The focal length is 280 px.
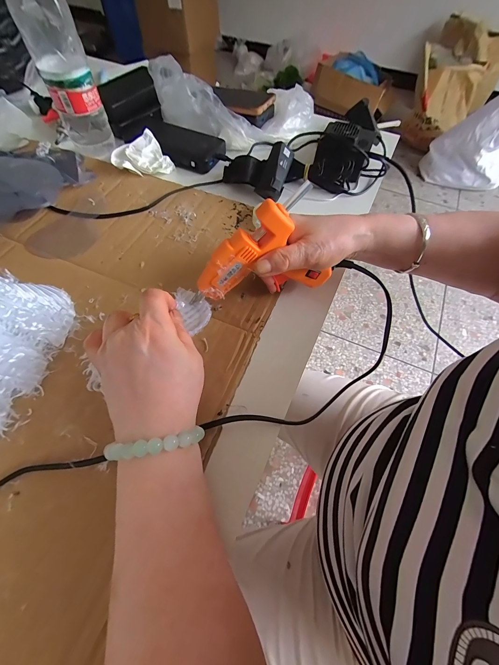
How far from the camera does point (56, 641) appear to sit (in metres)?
0.179

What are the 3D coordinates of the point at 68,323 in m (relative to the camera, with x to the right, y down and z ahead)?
(-0.188, -0.009, 0.287)

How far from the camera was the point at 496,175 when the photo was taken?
1.641 meters

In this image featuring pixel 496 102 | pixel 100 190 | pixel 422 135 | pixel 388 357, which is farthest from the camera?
pixel 422 135

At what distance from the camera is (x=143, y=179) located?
1.375 ft

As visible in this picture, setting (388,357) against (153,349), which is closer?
(153,349)

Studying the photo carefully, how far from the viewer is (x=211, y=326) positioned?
296 millimetres

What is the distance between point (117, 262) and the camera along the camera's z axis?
336 millimetres

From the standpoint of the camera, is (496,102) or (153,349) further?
(496,102)

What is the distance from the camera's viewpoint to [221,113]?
43.2cm

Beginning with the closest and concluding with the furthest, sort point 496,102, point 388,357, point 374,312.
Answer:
point 388,357
point 374,312
point 496,102

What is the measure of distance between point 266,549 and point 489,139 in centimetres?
216.0

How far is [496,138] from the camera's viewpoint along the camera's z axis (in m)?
1.479

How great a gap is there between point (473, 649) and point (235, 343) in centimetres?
24.1

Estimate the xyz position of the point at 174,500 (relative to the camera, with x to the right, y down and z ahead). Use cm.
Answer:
(-4.8, 10.6, 17.5)

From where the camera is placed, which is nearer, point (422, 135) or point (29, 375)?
point (29, 375)

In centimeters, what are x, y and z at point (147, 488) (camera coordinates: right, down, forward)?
(-6.5, 9.9, 17.6)

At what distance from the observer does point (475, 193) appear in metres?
1.729

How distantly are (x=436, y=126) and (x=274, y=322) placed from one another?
7.860 feet

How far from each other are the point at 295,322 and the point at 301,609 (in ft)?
1.136

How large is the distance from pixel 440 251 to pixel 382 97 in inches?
92.53

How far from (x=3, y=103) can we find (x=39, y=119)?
65 mm

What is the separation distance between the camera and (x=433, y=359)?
1169 millimetres
